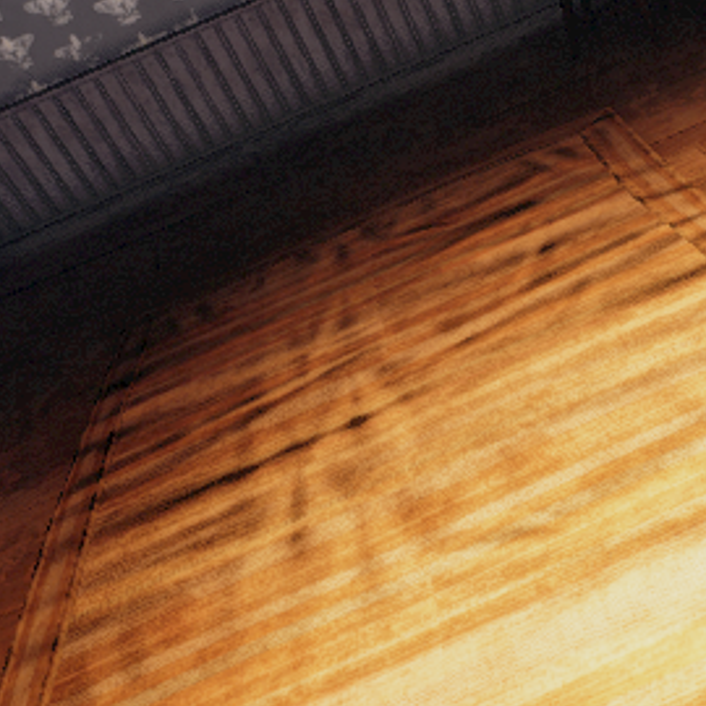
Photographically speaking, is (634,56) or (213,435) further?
(634,56)

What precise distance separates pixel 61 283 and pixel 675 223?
378cm

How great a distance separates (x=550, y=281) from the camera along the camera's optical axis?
2.96 m

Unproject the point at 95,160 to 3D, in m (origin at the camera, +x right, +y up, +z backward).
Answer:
(-1.81, 1.42, -6.21)

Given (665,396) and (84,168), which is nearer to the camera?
(665,396)

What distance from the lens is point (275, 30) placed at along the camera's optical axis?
225 inches

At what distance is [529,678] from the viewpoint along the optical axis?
1.89 m

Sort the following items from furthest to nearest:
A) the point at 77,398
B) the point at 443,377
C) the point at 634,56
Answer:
the point at 634,56
the point at 77,398
the point at 443,377

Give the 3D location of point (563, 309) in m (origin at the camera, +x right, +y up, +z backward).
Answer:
(0.73, 0.16, -2.80)

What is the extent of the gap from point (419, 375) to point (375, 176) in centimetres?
196

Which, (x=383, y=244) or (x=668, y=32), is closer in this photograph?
(x=383, y=244)

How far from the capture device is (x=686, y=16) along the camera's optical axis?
441cm

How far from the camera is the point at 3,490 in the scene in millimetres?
3673

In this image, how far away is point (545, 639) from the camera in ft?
6.35

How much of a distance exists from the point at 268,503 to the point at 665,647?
1.35 m

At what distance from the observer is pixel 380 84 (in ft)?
19.1

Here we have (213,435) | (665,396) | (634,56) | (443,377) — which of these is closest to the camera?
(665,396)

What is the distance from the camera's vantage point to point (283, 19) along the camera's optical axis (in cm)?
568

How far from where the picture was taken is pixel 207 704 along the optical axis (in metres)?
2.28

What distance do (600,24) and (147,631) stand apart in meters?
4.24

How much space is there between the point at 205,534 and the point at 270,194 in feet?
8.78

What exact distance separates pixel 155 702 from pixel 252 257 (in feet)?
8.07

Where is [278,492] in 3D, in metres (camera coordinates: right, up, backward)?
(-0.21, -0.42, -2.78)
